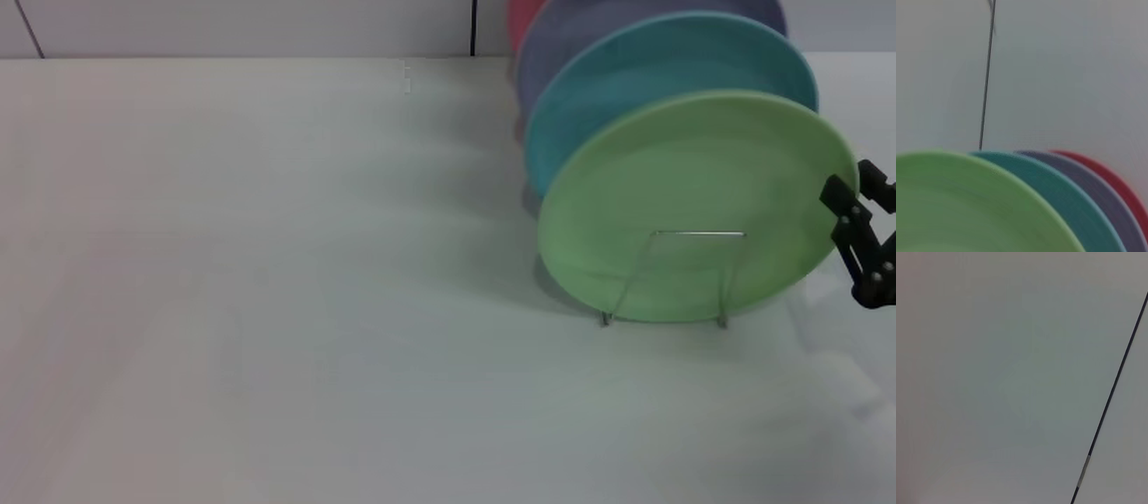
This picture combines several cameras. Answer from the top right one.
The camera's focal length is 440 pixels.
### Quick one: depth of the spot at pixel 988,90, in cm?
51.9 centimetres.

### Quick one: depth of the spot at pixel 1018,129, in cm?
50.3 centimetres.

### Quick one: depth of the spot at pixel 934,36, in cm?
54.8 centimetres.

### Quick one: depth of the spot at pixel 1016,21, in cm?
50.8 centimetres.

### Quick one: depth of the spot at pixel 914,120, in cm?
55.7 centimetres.

